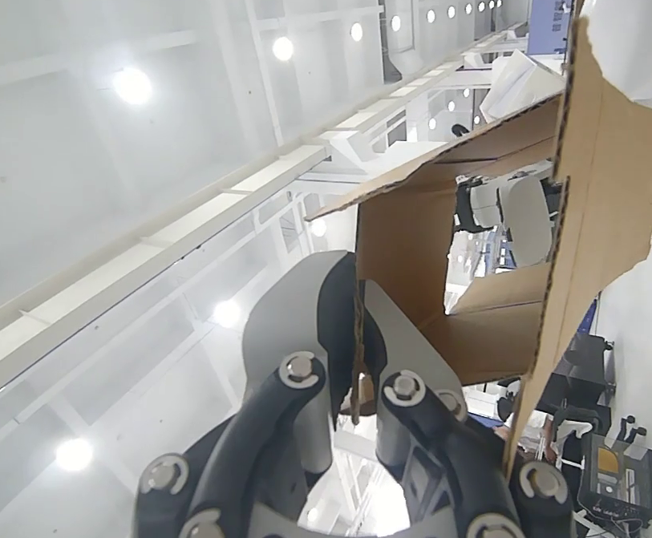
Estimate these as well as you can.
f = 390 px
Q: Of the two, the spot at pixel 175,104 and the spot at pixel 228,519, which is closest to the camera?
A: the spot at pixel 228,519
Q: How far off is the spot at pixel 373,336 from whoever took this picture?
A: 0.11 m
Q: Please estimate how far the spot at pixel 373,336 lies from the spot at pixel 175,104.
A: 7.13 m
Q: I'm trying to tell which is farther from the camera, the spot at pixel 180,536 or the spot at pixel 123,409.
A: the spot at pixel 123,409
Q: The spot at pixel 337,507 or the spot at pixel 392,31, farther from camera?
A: the spot at pixel 392,31
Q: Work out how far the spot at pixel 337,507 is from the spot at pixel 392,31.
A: 11.28 m
